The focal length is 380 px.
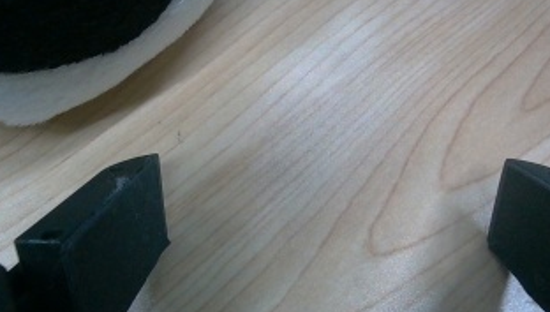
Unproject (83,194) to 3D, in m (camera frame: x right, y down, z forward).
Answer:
(-0.035, 0.007, 0.073)

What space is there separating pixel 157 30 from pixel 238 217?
0.051 meters

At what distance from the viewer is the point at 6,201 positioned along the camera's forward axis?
0.350 ft

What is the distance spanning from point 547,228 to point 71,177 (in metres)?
0.116

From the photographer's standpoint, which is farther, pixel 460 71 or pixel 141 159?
pixel 460 71

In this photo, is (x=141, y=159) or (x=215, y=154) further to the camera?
(x=215, y=154)

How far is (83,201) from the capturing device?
0.228ft

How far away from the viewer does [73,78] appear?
9.1 centimetres

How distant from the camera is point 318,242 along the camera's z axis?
0.098m

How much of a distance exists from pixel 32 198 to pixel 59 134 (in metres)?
0.020

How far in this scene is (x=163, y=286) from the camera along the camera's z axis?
0.095 m

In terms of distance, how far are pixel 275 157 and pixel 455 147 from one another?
52mm

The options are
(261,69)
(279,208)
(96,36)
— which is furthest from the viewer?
(261,69)

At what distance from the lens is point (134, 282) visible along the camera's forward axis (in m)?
0.077

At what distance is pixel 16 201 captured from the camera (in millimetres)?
107

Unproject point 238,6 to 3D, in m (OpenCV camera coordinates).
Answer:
(-0.013, -0.053, 0.138)

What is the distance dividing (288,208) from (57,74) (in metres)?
0.063

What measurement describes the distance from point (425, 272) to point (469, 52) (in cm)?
7.6

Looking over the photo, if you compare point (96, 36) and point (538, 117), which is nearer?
point (96, 36)

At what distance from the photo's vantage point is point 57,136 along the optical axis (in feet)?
0.379

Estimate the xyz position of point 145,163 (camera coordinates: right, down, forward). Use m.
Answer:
(-0.028, 0.002, 0.085)

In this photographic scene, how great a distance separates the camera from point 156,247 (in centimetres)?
9.2

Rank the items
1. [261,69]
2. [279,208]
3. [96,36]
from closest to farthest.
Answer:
[96,36] < [279,208] < [261,69]
